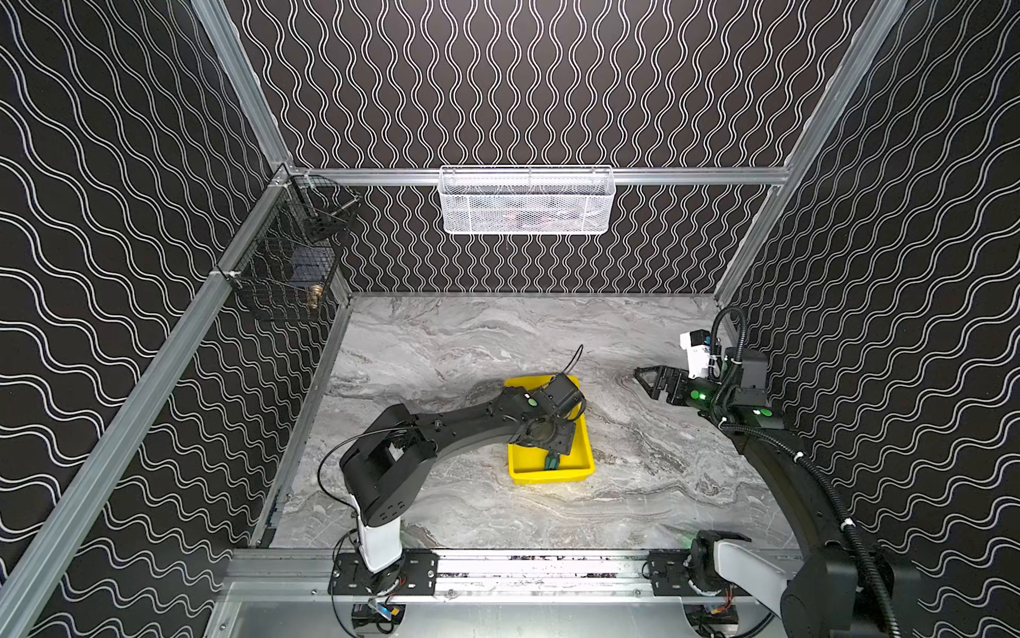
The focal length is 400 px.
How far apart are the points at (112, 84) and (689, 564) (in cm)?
118.6
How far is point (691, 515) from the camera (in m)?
0.832
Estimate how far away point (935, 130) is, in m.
0.623
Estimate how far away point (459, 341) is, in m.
1.118
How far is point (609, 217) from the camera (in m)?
0.930
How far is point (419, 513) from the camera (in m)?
0.836
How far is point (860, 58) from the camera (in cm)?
75.1
